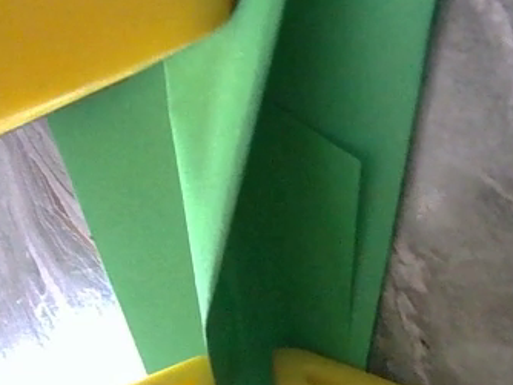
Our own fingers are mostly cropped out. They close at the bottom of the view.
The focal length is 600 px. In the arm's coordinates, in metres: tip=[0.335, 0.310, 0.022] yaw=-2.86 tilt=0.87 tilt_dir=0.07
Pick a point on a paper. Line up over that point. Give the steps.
Paper: pixel (360, 92)
Where the gripper would land: (253, 380)
Offset right in the picture ≈ 0.016 m
Offset up in the picture ≈ 0.046 m
Picture right, in the arm's axes = (cos(yaw), sin(yaw)) = (cos(-2.86), sin(-2.86)) = (-0.961, -0.278)
Picture up, in the arm's axes = (-sin(yaw), cos(yaw)) = (0.278, -0.961)
Move = offset right × picture right + offset up × picture up = 0.016 × (-0.961, -0.278) + 0.046 × (0.278, -0.961) = (-0.003, -0.049) m
Goal = tip + move = (0.335, 0.310) + (-0.003, -0.049) = (0.332, 0.261) m
Length of the move = √((-0.003)² + (-0.049)²) = 0.049 m
Lined up before moving (within 0.02 m)? 0.049 ≥ 0.02, so no
